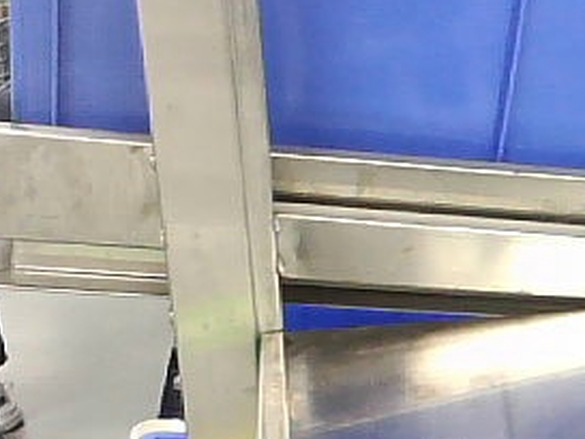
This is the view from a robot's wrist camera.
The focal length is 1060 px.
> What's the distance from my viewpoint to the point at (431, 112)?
The point at (431, 112) has a depth from the camera of 694 millimeters.
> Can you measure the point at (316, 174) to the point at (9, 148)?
The straight-line distance between the point at (316, 174) and the point at (9, 148) is 182 millimeters.
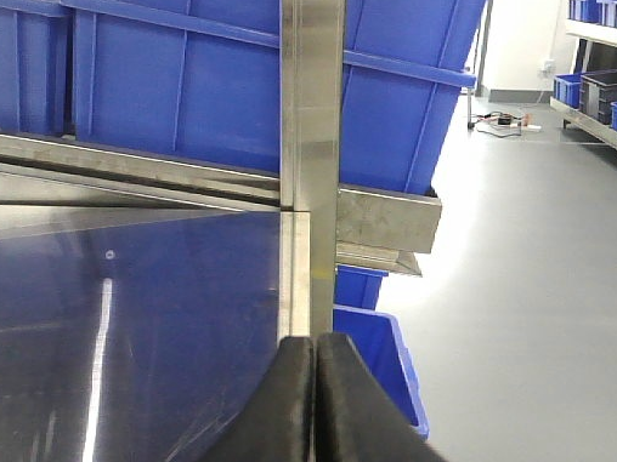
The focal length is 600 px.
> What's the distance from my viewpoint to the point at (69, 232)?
The point at (69, 232) has a depth from the camera of 592 millimeters.
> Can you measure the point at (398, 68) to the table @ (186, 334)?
The straight-line distance between the point at (398, 68) and the table @ (186, 334) is 402 millimeters.
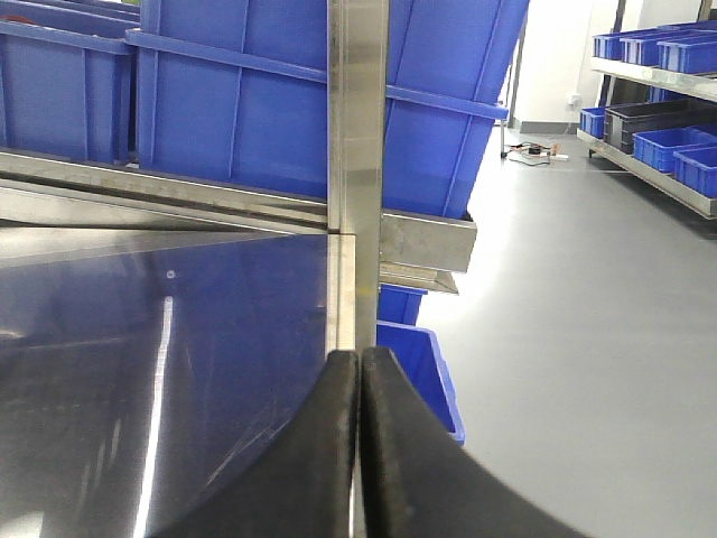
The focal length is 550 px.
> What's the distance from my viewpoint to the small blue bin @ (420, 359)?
The small blue bin @ (420, 359) has a depth from the camera of 1217 millimeters.
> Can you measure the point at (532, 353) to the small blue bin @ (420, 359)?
The straight-line distance between the point at (532, 353) and the small blue bin @ (420, 359) is 729 millimeters.
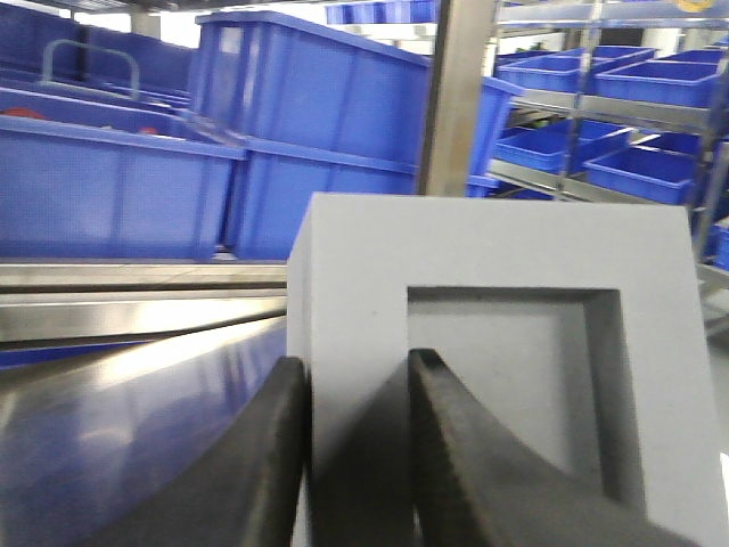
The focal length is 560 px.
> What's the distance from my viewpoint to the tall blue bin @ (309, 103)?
The tall blue bin @ (309, 103) has a depth from the camera of 767 millimeters.
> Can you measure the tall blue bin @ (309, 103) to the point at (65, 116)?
The straight-line distance between the tall blue bin @ (309, 103) and the point at (65, 116) is 373 millimeters.
